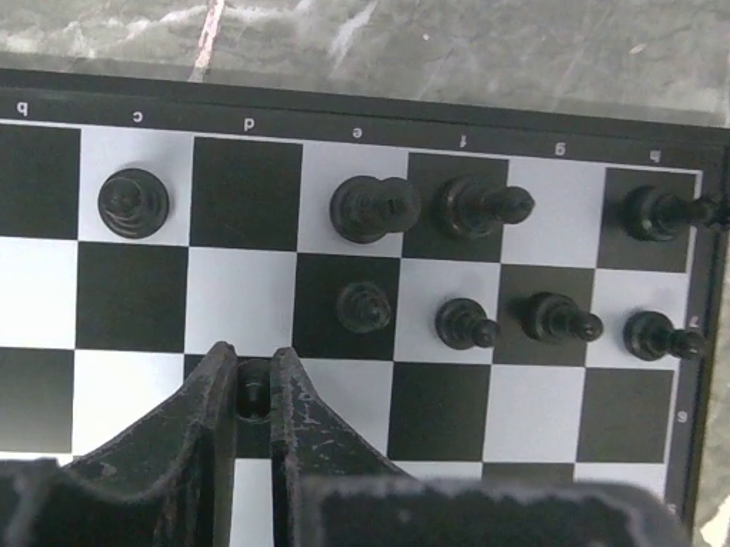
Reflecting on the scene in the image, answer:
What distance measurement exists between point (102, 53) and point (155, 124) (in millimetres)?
34

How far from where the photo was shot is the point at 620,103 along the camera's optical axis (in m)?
0.221

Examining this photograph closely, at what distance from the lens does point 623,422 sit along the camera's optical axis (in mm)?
211

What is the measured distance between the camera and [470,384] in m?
0.198

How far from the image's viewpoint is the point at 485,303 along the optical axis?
0.648ft

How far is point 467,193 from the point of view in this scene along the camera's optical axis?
181mm

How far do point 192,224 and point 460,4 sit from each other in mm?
113

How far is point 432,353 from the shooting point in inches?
7.66

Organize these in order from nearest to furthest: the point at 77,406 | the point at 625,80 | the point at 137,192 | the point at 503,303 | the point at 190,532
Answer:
the point at 190,532 < the point at 137,192 < the point at 77,406 < the point at 503,303 < the point at 625,80

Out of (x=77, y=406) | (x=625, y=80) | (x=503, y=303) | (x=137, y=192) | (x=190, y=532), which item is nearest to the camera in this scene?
(x=190, y=532)

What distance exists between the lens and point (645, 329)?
0.204m

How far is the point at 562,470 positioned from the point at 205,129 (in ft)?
0.510

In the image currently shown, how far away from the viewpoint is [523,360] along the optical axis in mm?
202

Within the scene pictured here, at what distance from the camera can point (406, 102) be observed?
7.41 inches

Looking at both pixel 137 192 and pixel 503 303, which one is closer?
pixel 137 192

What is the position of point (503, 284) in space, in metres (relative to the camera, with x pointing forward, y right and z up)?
(0.198, 0.042, -0.004)

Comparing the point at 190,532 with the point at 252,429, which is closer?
the point at 190,532

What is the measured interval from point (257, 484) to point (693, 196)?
0.165 meters

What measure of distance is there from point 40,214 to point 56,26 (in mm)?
60

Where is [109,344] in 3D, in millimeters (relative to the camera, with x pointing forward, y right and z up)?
(172, -75, -21)

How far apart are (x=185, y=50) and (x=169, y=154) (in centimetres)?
3.8

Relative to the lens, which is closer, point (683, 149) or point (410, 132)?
point (410, 132)

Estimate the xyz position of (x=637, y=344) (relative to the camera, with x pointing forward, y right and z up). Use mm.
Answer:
(206, 85, -23)
